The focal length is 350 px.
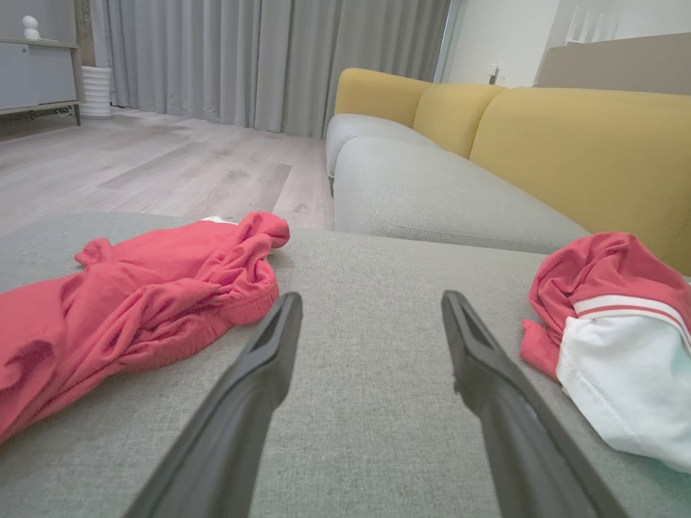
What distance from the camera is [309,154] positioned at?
2773 millimetres

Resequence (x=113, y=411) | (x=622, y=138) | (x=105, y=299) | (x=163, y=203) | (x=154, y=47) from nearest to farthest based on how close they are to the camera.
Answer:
(x=113, y=411) < (x=105, y=299) < (x=622, y=138) < (x=163, y=203) < (x=154, y=47)

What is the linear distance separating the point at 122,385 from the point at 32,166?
1.953m

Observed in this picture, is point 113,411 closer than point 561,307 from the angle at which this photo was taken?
Yes

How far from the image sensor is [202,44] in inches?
126.69

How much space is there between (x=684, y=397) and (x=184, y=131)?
320.2 centimetres

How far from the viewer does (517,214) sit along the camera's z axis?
74.7 centimetres

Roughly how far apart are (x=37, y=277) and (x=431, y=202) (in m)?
0.621

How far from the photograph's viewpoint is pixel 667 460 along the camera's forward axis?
17.8cm

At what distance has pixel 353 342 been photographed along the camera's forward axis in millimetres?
252

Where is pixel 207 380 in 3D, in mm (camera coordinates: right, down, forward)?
(-81, 72, 210)

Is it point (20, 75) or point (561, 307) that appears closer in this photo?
point (561, 307)

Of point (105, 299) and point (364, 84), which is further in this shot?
point (364, 84)

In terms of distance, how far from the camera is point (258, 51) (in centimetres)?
325.6

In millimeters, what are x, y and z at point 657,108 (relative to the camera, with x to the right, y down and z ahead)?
(702, -341, 737)

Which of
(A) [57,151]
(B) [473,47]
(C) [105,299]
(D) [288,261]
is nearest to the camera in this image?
(C) [105,299]

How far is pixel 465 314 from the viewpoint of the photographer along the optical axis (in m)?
0.095

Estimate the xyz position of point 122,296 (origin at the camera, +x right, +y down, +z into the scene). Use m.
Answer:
(-0.142, 0.024, 0.231)

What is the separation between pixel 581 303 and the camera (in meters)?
0.262

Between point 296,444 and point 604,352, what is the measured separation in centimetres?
21.1

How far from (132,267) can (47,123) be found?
9.700 ft

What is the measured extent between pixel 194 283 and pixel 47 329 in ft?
0.247

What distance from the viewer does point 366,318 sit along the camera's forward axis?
0.920 feet
